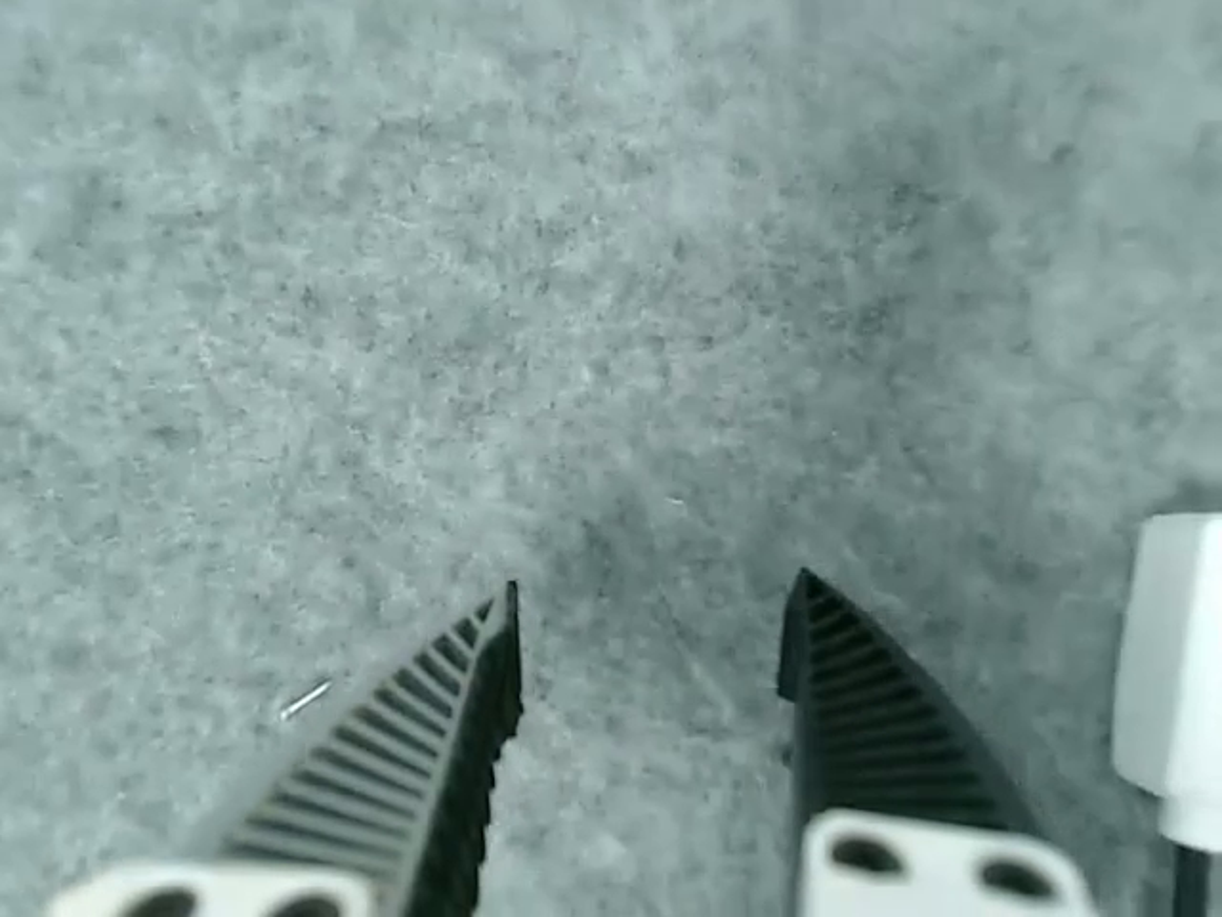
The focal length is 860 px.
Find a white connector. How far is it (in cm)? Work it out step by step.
Location: (1169, 679)
Edge pixels: (1166, 514), (1166, 835)
Apparent size = 835 - 514 = 321 px
True size ≈ 5.7 cm
Distance = focal length · true size / apparent size = 860 · 5.7 / 321 = 15.3 cm
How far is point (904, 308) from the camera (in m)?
0.17
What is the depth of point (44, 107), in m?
0.16
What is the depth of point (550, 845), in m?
0.15
